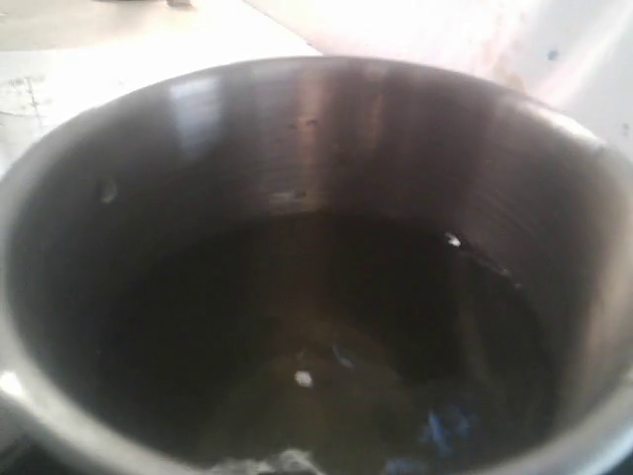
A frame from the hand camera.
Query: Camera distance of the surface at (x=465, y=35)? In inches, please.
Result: roughly 29.0 in
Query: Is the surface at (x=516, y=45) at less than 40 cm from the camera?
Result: no
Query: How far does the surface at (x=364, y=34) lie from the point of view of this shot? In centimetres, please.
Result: roughly 97.9 cm
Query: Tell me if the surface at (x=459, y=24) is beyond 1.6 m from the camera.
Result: no
